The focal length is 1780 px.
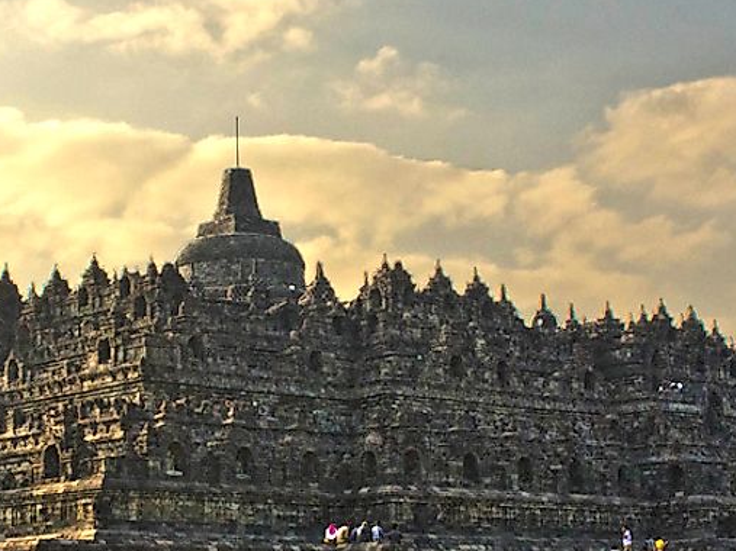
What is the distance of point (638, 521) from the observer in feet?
240

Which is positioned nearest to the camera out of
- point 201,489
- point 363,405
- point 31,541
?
point 31,541

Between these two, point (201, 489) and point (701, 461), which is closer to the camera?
point (201, 489)

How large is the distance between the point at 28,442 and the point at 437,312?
2047 centimetres

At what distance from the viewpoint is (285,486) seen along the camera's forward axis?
63983 millimetres

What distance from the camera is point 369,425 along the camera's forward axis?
70087 millimetres

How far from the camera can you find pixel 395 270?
78737 millimetres

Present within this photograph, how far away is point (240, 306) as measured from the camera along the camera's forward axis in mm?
72370

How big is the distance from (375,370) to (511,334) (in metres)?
10.3

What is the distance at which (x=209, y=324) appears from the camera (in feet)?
228

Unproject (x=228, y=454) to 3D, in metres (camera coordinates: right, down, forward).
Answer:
(-4.85, 6.25, 61.80)

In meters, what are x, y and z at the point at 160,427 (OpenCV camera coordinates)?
(-7.03, 5.14, 60.03)

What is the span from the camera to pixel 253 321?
71.4 metres

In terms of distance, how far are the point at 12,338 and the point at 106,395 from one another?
39.5 ft

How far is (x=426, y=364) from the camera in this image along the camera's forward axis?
241 feet

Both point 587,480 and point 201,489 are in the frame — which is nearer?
point 201,489

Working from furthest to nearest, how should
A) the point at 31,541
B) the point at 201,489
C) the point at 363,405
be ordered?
the point at 363,405 → the point at 201,489 → the point at 31,541

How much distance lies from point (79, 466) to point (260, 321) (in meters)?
14.6

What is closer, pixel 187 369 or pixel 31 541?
pixel 31 541

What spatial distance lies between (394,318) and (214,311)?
8026 mm

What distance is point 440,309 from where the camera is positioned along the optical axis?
256 feet

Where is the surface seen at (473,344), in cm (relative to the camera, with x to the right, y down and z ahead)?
(449, 294, 7618)

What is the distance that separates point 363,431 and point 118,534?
15.6m
